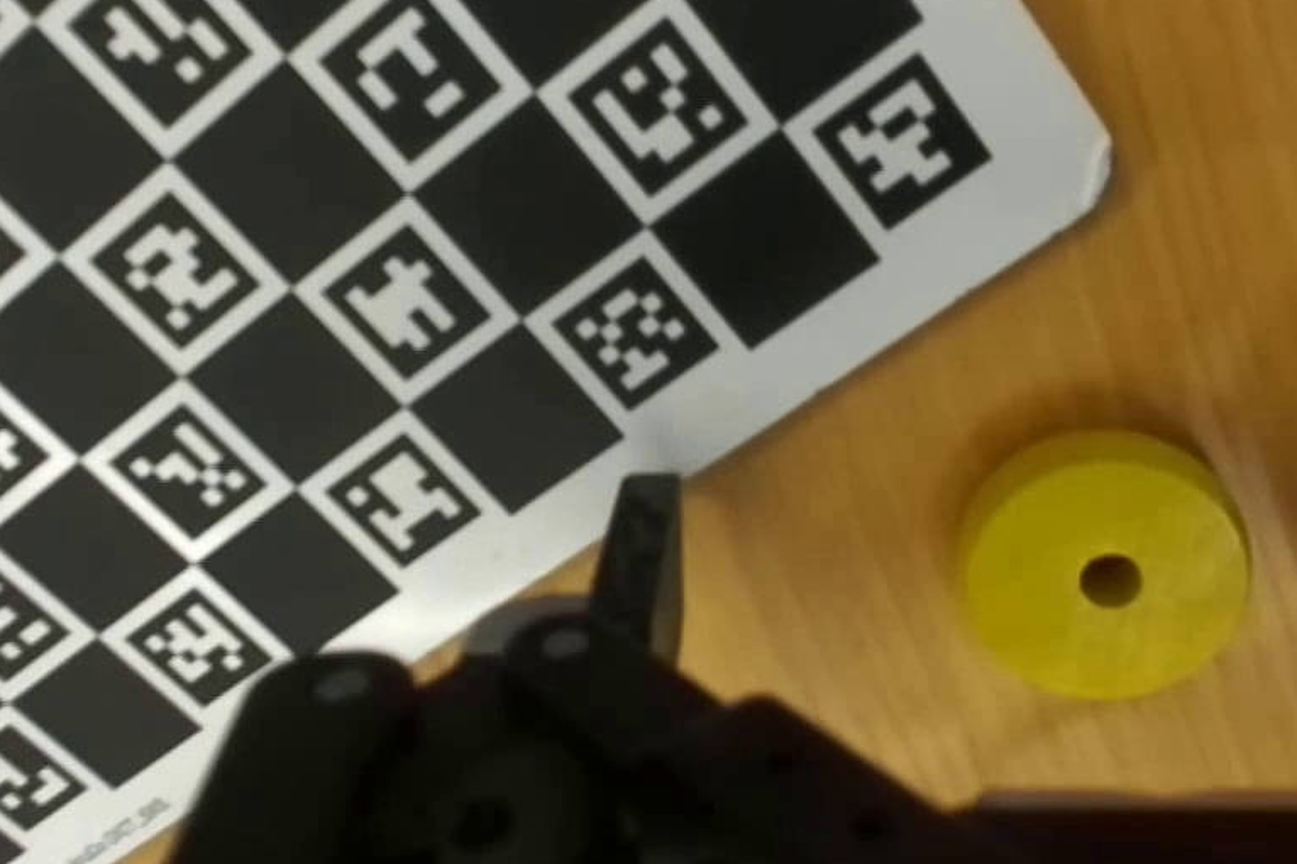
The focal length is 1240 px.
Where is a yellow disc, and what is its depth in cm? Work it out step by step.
Pixel: (1099, 629)
Opposite edges: (957, 564), (1250, 564)
Size in the image = 1250 - 957 = 293 px
Actual size ≈ 3.6 cm
Depth = focal length · actual size / size in the image = 1240 · 3.6 / 293 = 15.2 cm
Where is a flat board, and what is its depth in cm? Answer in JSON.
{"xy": [288, 190], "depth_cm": 14.6}
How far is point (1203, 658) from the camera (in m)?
0.160
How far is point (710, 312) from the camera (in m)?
0.150
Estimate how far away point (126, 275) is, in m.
0.150
